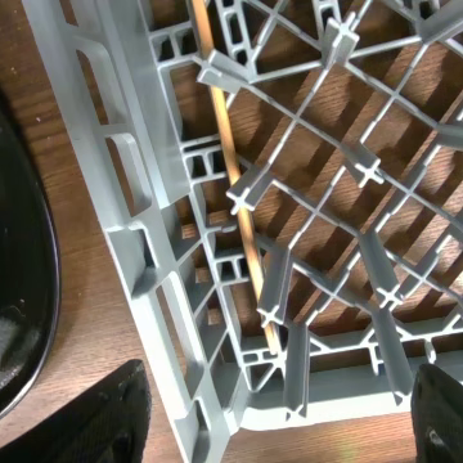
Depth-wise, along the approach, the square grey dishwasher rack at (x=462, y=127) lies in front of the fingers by 13 centimeters.
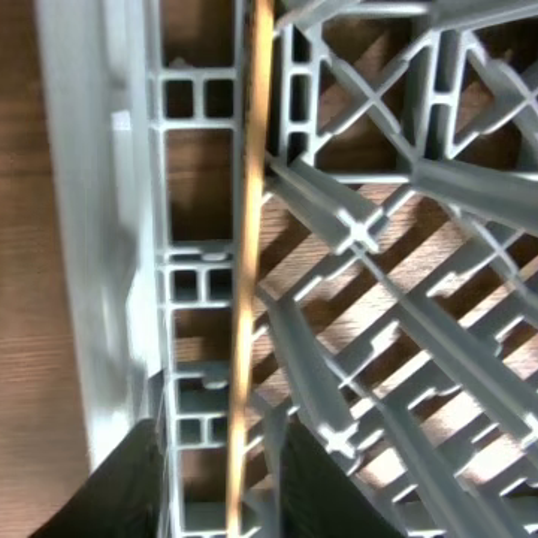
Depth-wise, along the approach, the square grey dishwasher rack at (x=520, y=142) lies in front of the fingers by 12 centimeters.
